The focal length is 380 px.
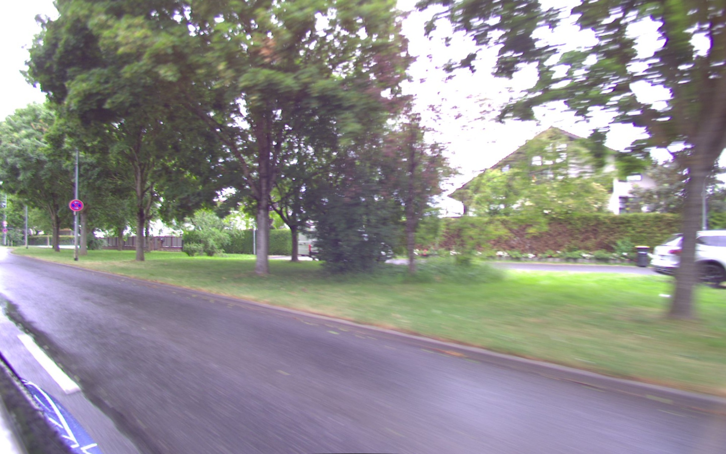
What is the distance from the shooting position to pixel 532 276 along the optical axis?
1520cm

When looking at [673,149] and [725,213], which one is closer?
[673,149]

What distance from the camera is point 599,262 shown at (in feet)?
72.8

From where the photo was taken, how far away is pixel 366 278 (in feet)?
35.8

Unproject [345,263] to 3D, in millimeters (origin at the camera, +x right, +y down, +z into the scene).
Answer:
(-391, 1218, 12529)

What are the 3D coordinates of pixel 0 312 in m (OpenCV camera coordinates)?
(-7.36, 1.74, 7.77)

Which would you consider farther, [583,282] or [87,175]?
[87,175]

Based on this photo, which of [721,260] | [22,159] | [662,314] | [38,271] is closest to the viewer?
[662,314]

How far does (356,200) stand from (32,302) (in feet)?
27.7

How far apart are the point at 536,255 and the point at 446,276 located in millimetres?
16347

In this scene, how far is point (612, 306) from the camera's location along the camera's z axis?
7226mm

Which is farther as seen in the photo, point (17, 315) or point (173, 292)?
point (173, 292)

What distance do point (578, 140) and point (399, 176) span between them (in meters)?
4.90

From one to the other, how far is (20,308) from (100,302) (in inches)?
56.7

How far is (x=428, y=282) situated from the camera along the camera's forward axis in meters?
10.1

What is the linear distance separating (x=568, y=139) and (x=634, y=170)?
2205mm

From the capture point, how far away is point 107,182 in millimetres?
22541

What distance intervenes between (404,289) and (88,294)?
849 centimetres

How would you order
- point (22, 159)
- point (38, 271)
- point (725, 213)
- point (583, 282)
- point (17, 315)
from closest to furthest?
point (17, 315) < point (583, 282) < point (38, 271) < point (725, 213) < point (22, 159)

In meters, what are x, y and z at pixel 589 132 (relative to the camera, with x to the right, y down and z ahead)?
(5.44, -2.13, 8.84)

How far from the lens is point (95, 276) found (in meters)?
14.2

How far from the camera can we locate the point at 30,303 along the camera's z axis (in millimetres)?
8984

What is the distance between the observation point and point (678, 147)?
21.9ft
